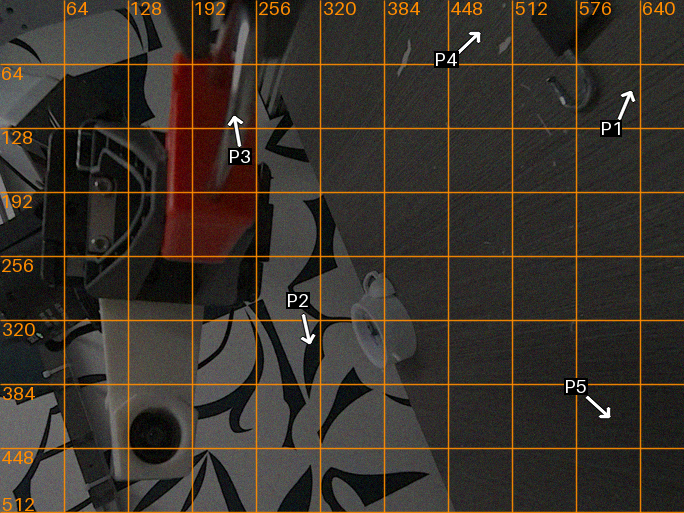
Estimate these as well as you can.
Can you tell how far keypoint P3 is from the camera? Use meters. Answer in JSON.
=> {"result_m": 0.092}
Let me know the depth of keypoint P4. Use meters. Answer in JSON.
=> {"result_m": 0.373}
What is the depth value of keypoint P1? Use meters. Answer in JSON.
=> {"result_m": 0.300}
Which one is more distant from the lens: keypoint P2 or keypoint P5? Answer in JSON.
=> {"result": "keypoint P2"}
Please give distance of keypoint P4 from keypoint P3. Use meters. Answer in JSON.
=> {"result_m": 0.326}
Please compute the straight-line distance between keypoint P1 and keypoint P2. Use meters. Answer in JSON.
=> {"result_m": 0.514}
